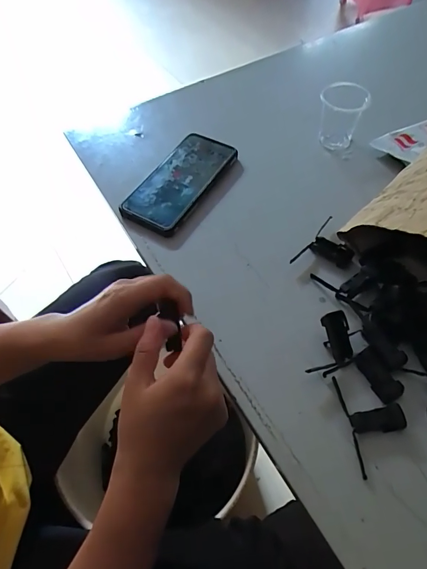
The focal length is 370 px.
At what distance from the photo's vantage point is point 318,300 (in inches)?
15.47

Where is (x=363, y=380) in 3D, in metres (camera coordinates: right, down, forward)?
(0.139, 0.089, 0.342)

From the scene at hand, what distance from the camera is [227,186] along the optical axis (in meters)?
0.48

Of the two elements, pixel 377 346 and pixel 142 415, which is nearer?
pixel 142 415

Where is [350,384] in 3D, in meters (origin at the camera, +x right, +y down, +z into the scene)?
(0.127, 0.093, 0.342)

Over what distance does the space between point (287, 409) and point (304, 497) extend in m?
0.07

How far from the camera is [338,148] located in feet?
1.68

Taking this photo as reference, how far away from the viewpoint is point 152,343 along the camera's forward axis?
11.40 inches

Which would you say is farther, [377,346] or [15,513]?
[15,513]

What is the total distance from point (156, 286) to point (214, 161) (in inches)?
9.79

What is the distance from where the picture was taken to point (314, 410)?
1.085 feet

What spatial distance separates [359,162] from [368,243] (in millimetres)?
156

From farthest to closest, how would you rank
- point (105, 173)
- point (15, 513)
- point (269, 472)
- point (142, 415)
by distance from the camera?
point (269, 472) → point (105, 173) → point (15, 513) → point (142, 415)

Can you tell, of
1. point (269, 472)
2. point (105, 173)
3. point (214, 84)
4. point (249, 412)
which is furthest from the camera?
point (269, 472)

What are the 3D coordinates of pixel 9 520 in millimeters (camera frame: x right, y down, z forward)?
(-208, 239, 374)

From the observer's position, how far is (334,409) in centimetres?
32.9

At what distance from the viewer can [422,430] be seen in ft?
1.04

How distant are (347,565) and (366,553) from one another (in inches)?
0.67

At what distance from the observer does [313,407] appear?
33.2 cm

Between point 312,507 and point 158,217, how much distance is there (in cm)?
33.5

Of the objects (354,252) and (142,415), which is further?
(354,252)

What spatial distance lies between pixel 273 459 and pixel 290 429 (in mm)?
29

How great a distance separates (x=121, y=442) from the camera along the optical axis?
268 millimetres
